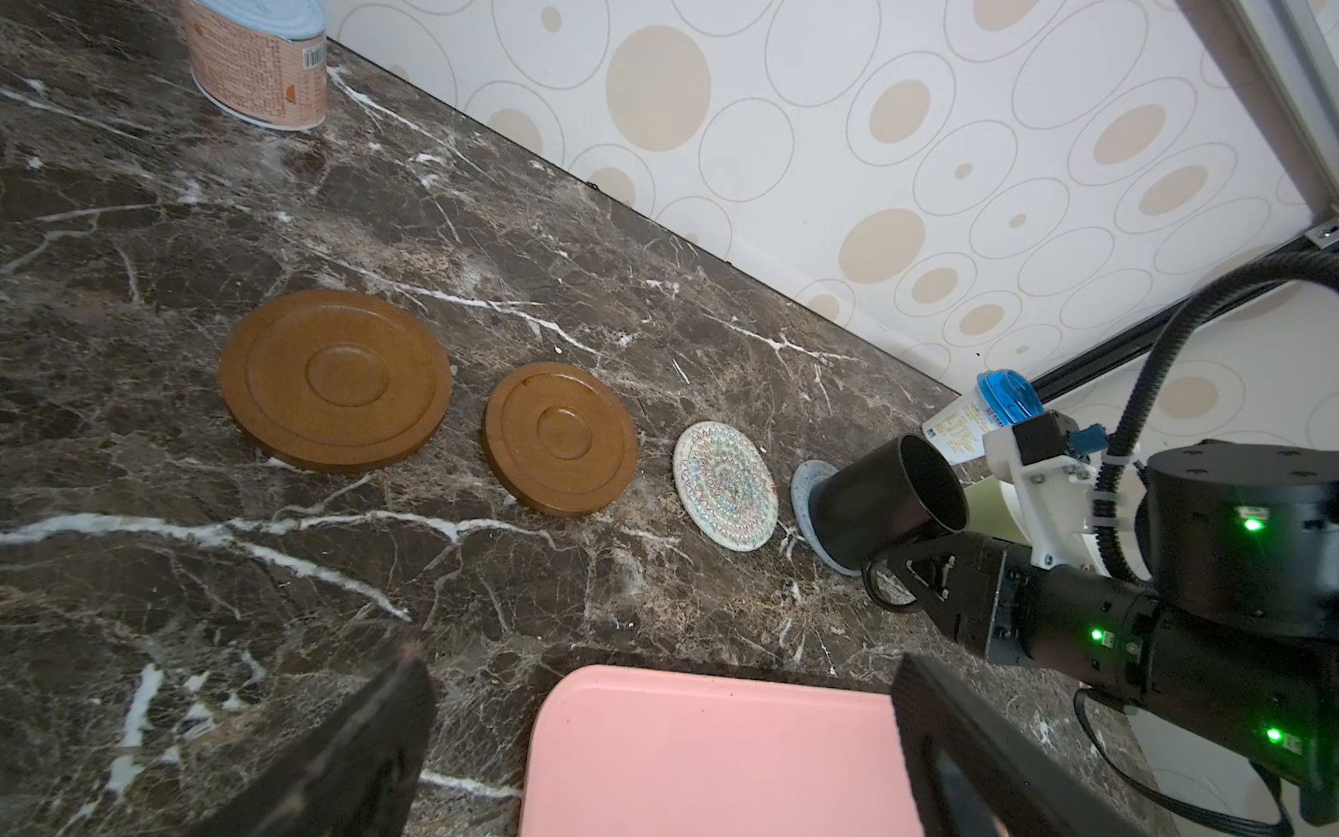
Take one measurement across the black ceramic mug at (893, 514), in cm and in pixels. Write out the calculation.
Real size ~ 12.1 cm
Opposite edges: (843, 565), (946, 462)
Apparent size = sqrt((946 - 843)**2 + (565 - 462)**2) = 146 px
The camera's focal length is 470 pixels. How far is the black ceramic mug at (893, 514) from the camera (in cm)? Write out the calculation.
Depth = focal length * real size / apparent size = 470 * 12.1 / 146 = 39.0 cm
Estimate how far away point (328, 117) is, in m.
0.36
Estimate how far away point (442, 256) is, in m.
0.35
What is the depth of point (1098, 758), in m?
0.49
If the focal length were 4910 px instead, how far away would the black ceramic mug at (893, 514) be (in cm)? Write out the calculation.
Depth = focal length * real size / apparent size = 4910 * 12.1 / 146 = 406.9 cm
